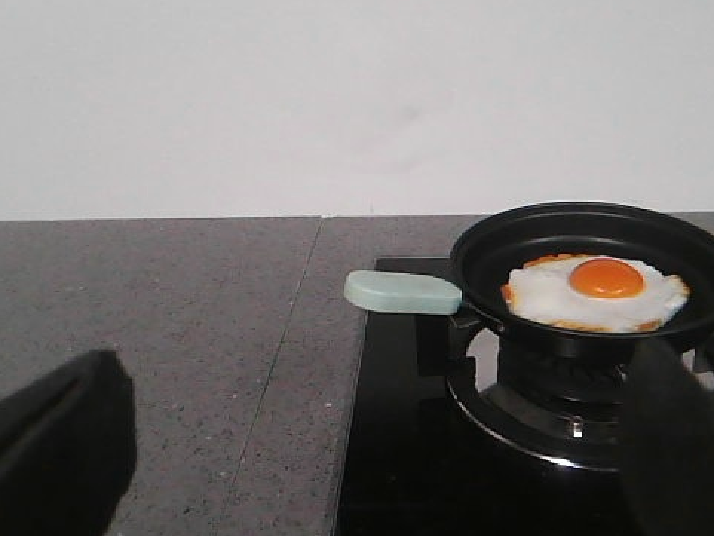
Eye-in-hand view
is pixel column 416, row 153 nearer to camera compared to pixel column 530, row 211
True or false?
False.
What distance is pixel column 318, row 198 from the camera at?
0.728 m.
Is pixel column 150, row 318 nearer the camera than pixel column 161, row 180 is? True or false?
True.
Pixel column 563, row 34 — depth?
0.629 m.
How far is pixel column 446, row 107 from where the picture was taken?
0.670 m.
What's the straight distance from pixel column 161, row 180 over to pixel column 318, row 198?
0.156 m.
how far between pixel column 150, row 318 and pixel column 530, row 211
0.304 m.
